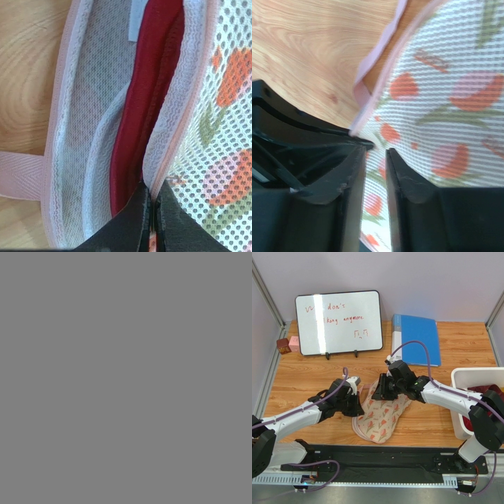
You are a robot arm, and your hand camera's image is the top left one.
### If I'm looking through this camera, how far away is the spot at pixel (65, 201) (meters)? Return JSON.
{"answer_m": 0.157}

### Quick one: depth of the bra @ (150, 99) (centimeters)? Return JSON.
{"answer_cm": 13.6}

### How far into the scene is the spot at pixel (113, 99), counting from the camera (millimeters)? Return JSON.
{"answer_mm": 151}

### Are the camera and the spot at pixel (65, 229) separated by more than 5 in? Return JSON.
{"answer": true}

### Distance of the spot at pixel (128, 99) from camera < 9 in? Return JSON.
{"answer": true}

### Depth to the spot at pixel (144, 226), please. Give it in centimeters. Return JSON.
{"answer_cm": 9.5}

